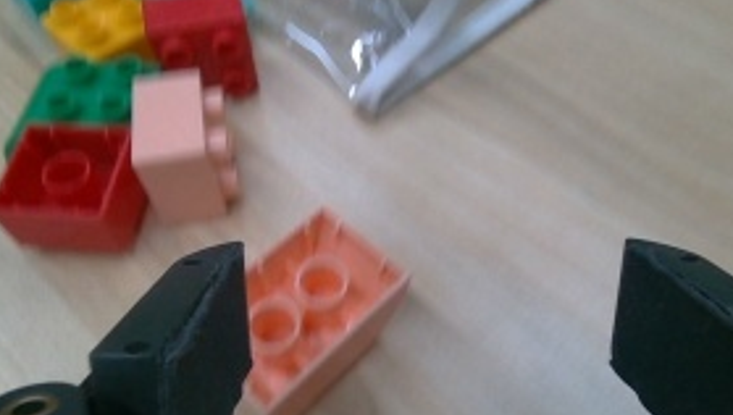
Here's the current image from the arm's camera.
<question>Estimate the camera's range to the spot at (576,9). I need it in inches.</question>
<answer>9.5 in</answer>
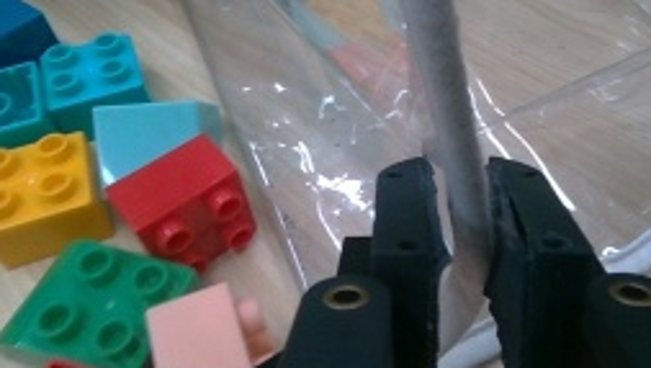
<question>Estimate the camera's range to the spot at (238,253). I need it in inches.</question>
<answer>7.2 in</answer>
